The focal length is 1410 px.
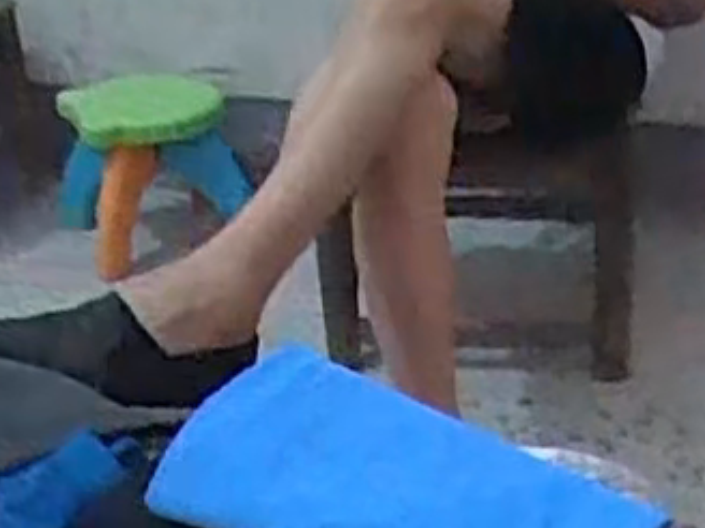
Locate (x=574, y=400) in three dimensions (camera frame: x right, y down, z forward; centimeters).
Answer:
(28.5, 17.5, 178.9)

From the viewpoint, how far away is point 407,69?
1.360m

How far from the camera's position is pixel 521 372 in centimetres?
183.0

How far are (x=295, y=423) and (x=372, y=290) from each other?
1.035m

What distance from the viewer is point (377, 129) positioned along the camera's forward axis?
4.722ft

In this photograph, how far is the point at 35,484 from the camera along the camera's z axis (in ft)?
2.659

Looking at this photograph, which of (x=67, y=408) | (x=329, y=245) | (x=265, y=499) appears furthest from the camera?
(x=329, y=245)

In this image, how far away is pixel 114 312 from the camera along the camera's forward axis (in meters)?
1.197

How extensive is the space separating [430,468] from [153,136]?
1.389m

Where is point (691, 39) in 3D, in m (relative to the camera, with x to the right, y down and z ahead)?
(0.458, -0.305, 1.883)

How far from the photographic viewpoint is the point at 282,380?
75.5 cm

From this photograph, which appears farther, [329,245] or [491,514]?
[329,245]

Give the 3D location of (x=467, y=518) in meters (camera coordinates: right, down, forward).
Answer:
(0.056, 0.125, 0.685)

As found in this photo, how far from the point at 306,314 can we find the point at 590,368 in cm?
43.8

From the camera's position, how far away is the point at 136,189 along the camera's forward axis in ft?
7.104

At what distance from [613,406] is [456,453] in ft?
3.563

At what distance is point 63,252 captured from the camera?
226.3 cm

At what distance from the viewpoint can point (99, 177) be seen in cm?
213.3

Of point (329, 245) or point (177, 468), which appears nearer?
point (177, 468)

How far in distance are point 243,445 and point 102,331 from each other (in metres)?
0.521

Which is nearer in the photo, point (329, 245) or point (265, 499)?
point (265, 499)

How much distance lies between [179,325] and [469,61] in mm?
481

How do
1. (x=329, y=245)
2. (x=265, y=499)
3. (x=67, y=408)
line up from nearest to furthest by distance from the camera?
(x=265, y=499), (x=67, y=408), (x=329, y=245)
